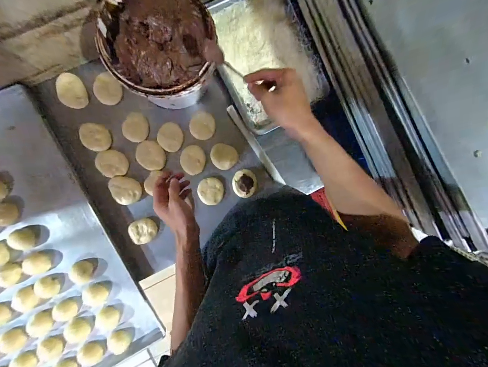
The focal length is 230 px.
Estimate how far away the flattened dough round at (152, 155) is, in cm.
61.0
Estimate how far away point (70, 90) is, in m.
0.572
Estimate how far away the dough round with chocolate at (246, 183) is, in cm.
62.2
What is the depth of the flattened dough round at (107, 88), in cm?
59.4
